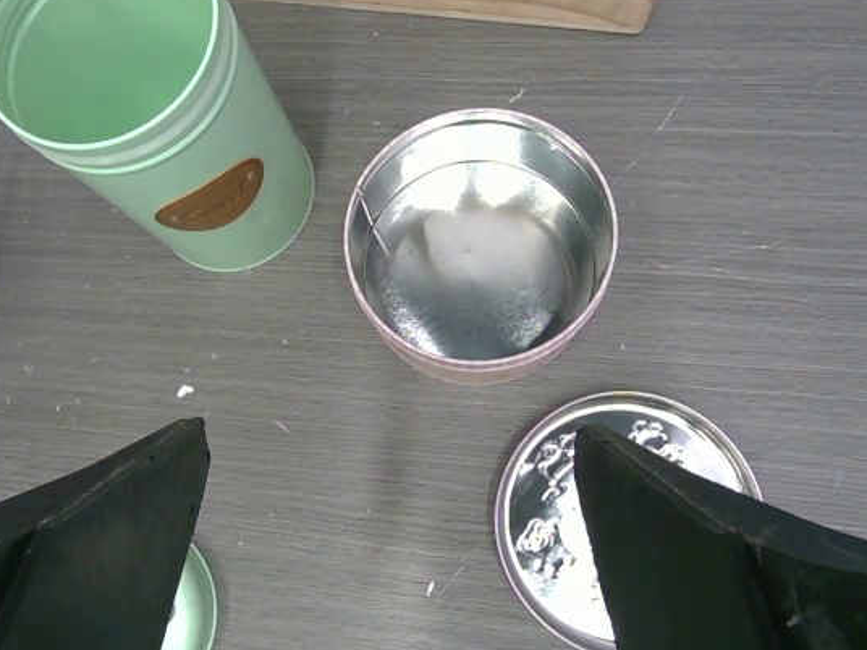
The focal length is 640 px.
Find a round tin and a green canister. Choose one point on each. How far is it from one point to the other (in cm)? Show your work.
Round tin: at (544, 547), depth ≈ 34.4 cm
Green canister: at (120, 68), depth ≈ 33.4 cm
Gap across the image ≈ 34.2 cm
Depth gap = 34.4 − 33.4 = 1.0 cm
Straight-line distance = √(gap across the image² + depth gap²) = √(34.2² + 1.0²) = 34.2 cm
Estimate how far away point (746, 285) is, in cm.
35.9
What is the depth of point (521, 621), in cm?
34.1
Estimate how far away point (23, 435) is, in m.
0.39
